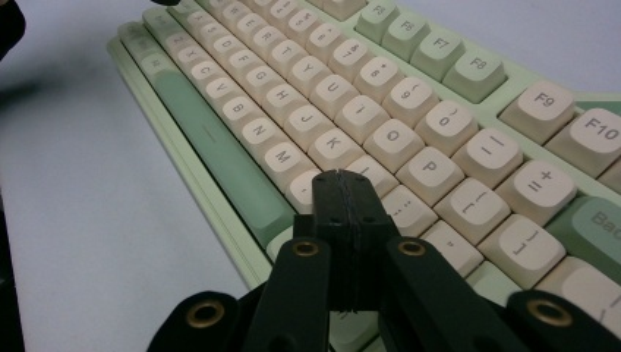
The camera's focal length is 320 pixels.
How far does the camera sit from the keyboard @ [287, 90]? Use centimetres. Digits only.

14.9

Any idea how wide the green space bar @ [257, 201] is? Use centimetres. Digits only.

1.7

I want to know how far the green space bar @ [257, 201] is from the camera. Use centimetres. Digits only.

12.4

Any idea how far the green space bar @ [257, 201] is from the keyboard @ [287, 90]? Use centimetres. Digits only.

5.7

